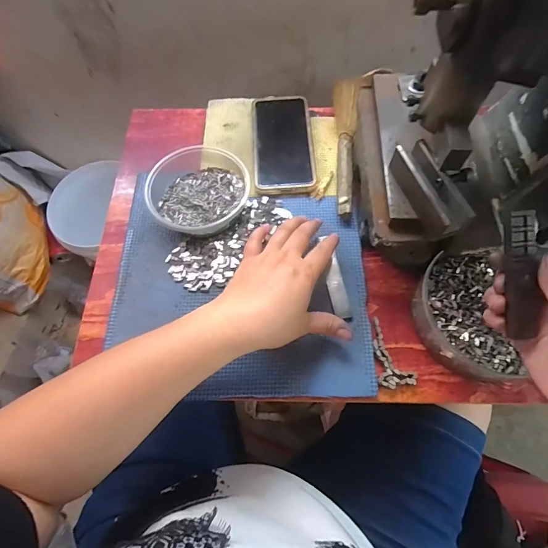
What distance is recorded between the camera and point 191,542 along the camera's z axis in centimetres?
20.1

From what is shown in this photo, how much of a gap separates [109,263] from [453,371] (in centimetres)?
40.0

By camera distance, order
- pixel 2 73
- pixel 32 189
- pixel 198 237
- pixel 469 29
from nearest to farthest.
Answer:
pixel 469 29 < pixel 198 237 < pixel 2 73 < pixel 32 189

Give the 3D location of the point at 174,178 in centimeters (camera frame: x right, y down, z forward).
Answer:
(-12.1, -11.7, 42.1)

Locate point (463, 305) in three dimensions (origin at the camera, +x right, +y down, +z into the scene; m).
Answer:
(0.193, 0.032, 0.350)

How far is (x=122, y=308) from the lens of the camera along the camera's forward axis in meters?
0.378

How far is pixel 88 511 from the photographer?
0.435 metres

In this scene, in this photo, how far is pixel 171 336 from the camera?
0.270 m

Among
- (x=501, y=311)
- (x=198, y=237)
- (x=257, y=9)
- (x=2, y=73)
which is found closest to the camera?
(x=501, y=311)

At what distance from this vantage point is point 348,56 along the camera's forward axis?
566mm

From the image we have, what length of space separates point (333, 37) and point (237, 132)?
0.810 ft

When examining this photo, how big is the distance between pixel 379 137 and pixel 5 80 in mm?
889

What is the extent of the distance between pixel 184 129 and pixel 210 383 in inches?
14.19

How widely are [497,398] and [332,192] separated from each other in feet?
0.929

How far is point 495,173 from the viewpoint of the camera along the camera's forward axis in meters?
0.352

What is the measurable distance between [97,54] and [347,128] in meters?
0.553

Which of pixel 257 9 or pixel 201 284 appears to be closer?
pixel 201 284

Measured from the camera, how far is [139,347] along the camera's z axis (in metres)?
0.269

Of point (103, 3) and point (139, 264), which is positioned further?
point (103, 3)

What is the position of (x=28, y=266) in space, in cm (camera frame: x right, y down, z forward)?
(-62.7, -1.8, 87.8)

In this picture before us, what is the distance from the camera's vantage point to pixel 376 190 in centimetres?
34.8

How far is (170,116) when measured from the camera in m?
0.502

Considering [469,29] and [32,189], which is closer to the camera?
[469,29]
